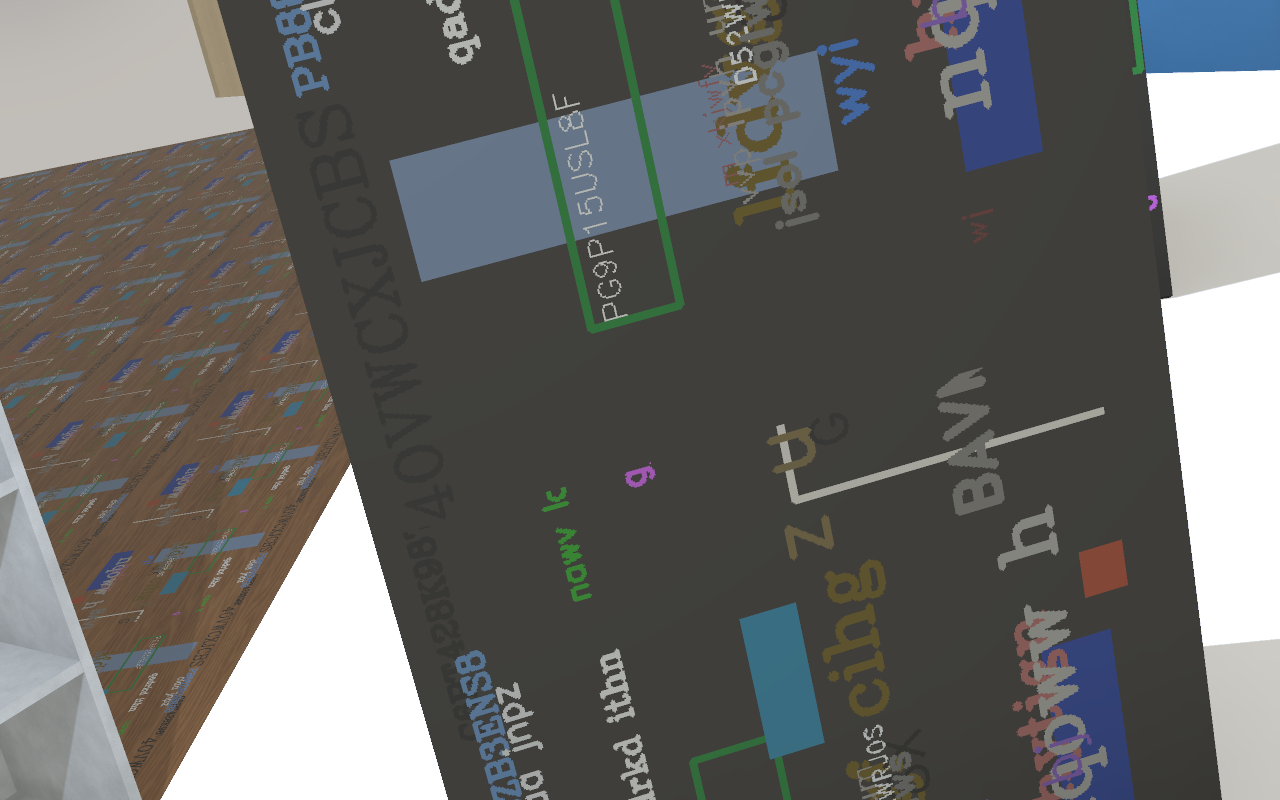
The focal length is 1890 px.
Q: Relative to the camera, is the spot at (256, 161) farther off than the spot at (671, 557)? True or false?
A: True.
Q: Of the spot at (397, 659) and the spot at (638, 471), which has the smaller depth?
A: The spot at (638, 471).
Q: How far do you reckon the spot at (638, 471) is from the spot at (225, 327)?
A: 3.182 m.
Q: Estimate how far from the lens the spot at (418, 462) is.
A: 0.211 m.
Q: depth from camera for the spot at (766, 575)
A: 0.225 m.
Q: Tell me the distance from the viewpoint to the spot at (225, 327).
A: 3.312 m.
Q: From the spot at (766, 575), how far is the spot at (256, 161)?
A: 4.618 m.
